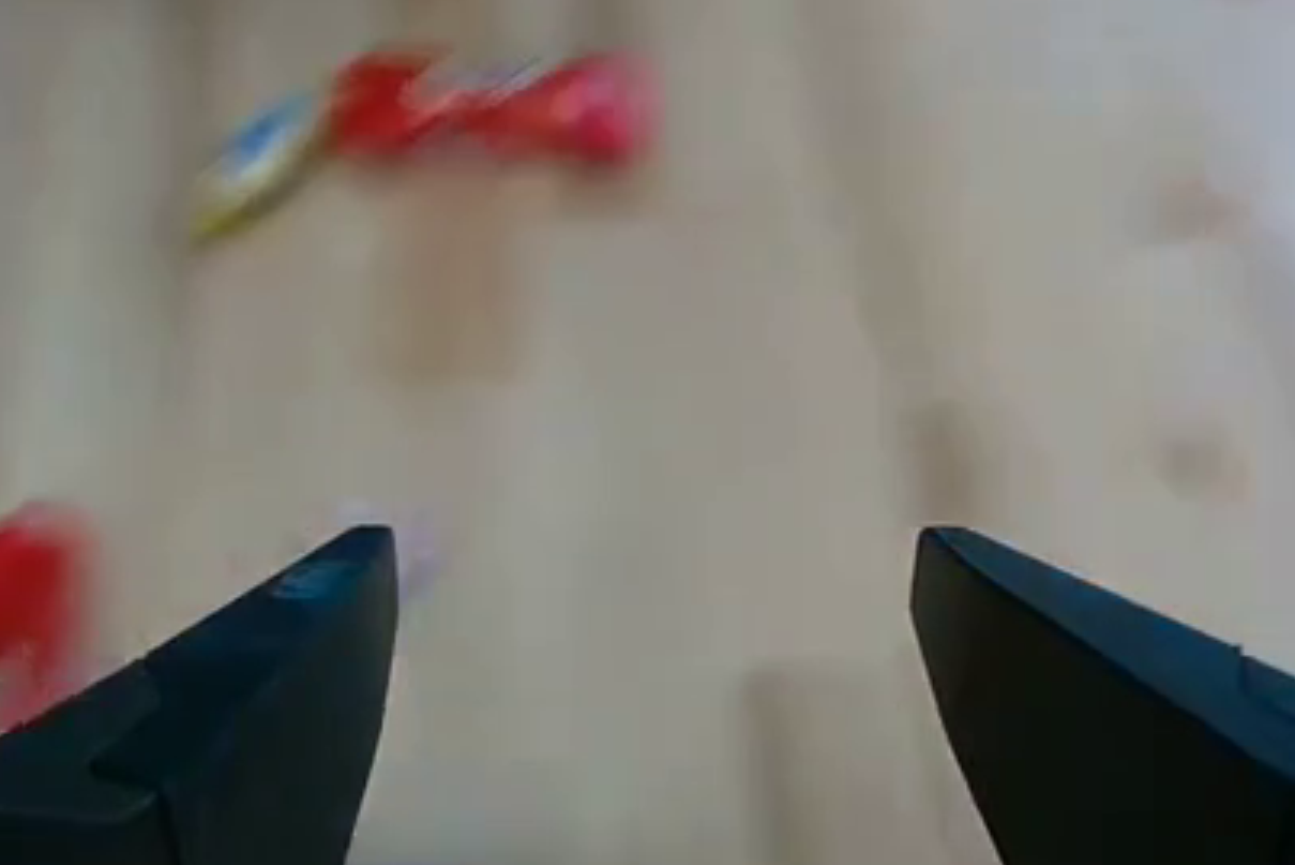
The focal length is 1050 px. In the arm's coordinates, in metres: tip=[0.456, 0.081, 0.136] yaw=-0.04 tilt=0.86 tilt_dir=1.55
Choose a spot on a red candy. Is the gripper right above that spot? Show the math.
Red candy: at (570, 107)
Where the gripper would land: (646, 800)
Error right in the picture ≈ -0.018 m
Error up in the picture ≈ 0.180 m
Picture right, in the arm's axes = (cos(yaw), sin(yaw)) = (cos(-0.04), sin(-0.04)) = (0.999, -0.040)
Picture up, in the arm's axes = (-sin(yaw), cos(yaw)) = (0.040, 0.999)
Move = error right * picture right + error up * picture up = -0.018 * (0.999, -0.040) + 0.180 * (0.040, 0.999) = (-0.011, 0.181) m
Goal = tip + move = (0.456, 0.081) + (-0.011, 0.181) = (0.445, 0.262) m
Distance to move = sqrt((-0.011)^2 + 0.181^2) = 0.181 m
Lined up (within 0.02 m)? 0.181 >= 0.02, so no
